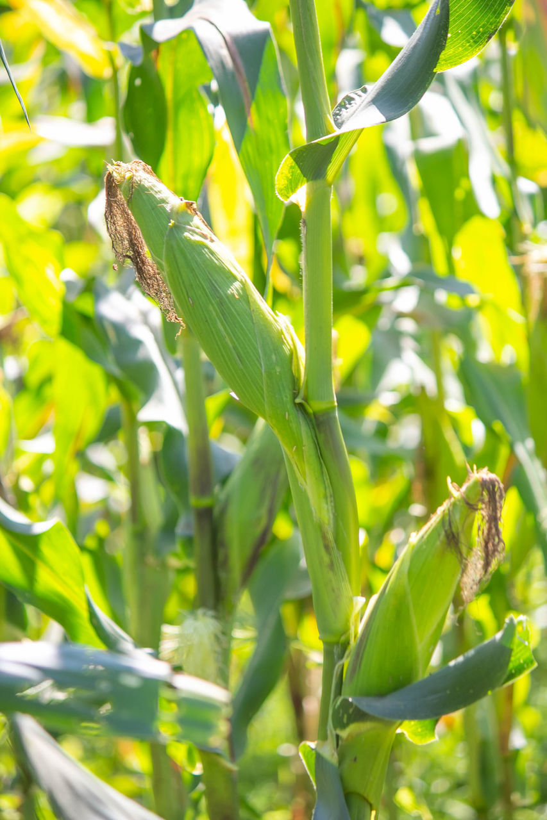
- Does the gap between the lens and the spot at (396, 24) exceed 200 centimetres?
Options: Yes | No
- No
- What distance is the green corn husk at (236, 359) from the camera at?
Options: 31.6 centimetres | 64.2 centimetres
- 64.2 centimetres
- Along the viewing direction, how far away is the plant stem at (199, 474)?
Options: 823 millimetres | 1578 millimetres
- 823 millimetres
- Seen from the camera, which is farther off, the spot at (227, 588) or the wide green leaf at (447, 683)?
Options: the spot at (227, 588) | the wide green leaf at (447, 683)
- the spot at (227, 588)
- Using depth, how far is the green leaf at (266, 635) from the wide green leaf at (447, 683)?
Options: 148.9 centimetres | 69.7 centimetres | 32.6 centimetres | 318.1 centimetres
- 32.6 centimetres
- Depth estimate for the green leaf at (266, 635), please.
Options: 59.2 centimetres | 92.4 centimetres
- 92.4 centimetres
